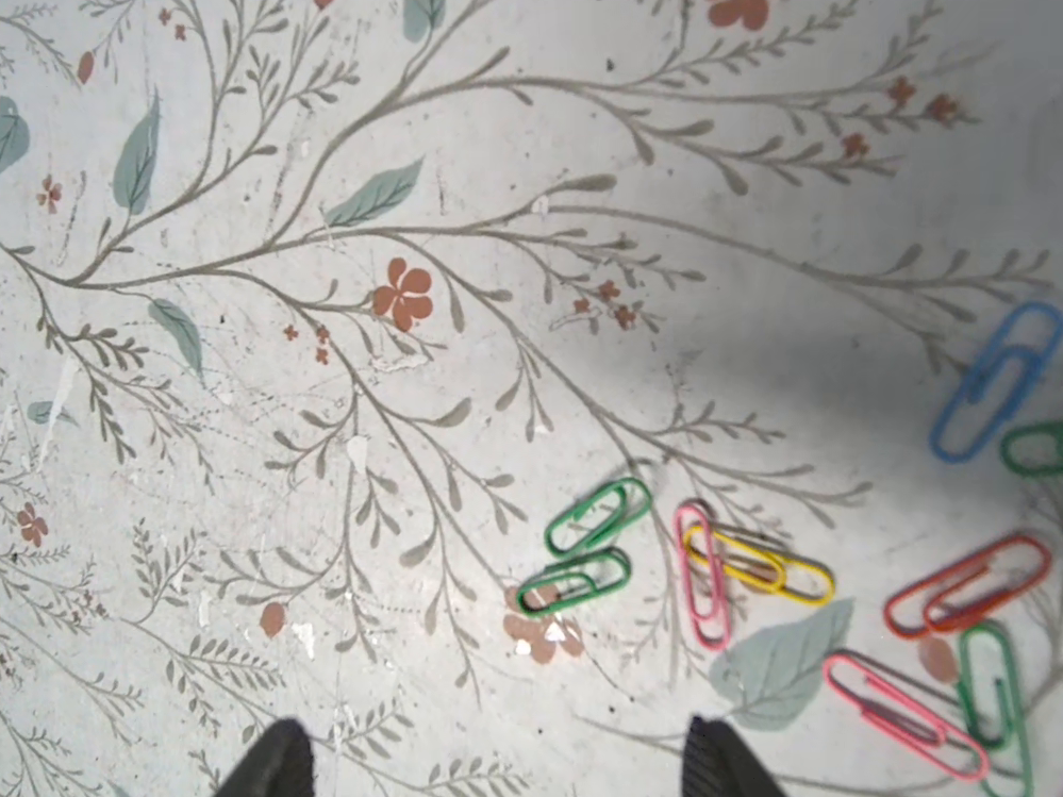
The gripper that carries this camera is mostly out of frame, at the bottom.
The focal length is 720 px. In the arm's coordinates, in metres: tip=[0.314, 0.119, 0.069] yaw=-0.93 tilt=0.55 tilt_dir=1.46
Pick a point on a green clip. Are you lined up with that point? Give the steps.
Green clip: pixel (576, 582)
Where the gripper would land: (628, 588)
Gap right in the image ≈ -0.011 m
Gap up in the image ≈ 0.000 m
Image right, in the arm's axes = (cos(yaw), sin(yaw)) = (cos(-0.93), sin(-0.93)) = (0.598, -0.802)
Image up, in the arm's axes = (-sin(yaw), cos(yaw)) = (0.802, 0.598)
Move = gap right × image right + gap up × image up = -0.011 × (0.598, -0.802) + 0.000 × (0.802, 0.598) = (-0.007, 0.009) m
Target = tip + move = (0.314, 0.119) + (-0.007, 0.009) = (0.307, 0.128) m
Length of the move = √((-0.007)² + 0.009²) = 0.011 m
Lined up (within 0.02 m)? 0.011 < 0.02, so yes
